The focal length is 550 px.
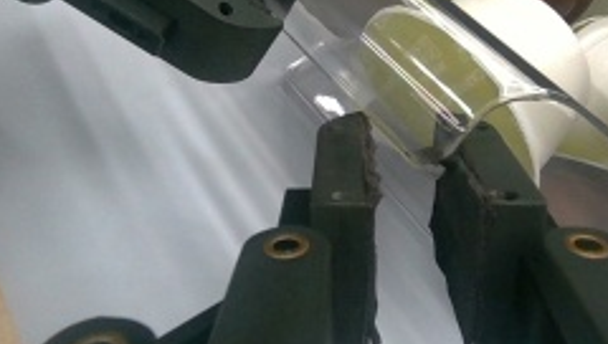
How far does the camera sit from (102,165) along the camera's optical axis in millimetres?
204

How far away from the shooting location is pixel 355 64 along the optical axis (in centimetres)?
10.1

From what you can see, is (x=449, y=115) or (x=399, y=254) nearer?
(x=449, y=115)

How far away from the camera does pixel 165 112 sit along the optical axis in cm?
21.2

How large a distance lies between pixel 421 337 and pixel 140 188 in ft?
0.348

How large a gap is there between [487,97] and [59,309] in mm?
149

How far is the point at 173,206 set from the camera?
0.193 meters

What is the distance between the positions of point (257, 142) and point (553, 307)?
0.150m

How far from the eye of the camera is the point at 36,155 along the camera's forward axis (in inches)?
8.20

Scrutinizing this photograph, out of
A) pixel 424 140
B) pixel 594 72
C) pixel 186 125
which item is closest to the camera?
pixel 424 140

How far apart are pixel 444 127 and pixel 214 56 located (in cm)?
5.2

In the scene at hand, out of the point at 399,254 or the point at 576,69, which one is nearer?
the point at 576,69

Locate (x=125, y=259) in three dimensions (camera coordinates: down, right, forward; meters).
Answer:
(0.028, -0.057, 0.185)

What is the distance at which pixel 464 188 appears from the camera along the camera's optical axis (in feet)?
0.249

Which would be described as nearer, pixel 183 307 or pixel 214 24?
pixel 214 24

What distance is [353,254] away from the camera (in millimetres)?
71

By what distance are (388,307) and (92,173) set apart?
11.3 cm

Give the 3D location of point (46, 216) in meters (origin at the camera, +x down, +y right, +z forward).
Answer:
(0.014, -0.086, 0.195)

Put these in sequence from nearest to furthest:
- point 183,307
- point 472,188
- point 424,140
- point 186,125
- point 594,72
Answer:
point 472,188 → point 424,140 → point 594,72 → point 183,307 → point 186,125

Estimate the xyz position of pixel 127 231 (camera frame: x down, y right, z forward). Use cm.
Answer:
(1.9, -5.7, 18.9)

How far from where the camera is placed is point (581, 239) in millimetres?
66

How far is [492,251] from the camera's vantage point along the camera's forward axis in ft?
0.228

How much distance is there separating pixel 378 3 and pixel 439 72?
16mm
